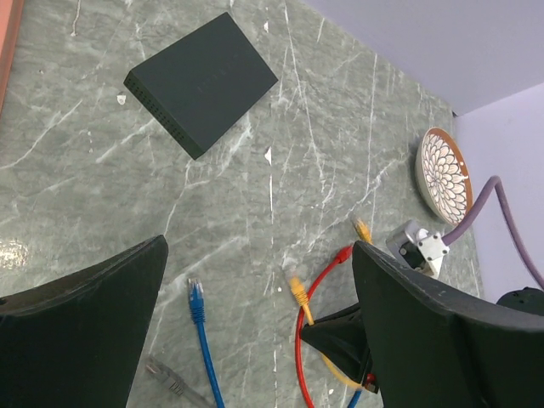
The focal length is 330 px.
Q1. Estimate the black box's real width, not how big it looks in the image.
A1. 98 mm

Q2. For this image, determine the depth of the black box.
A2. 341 mm

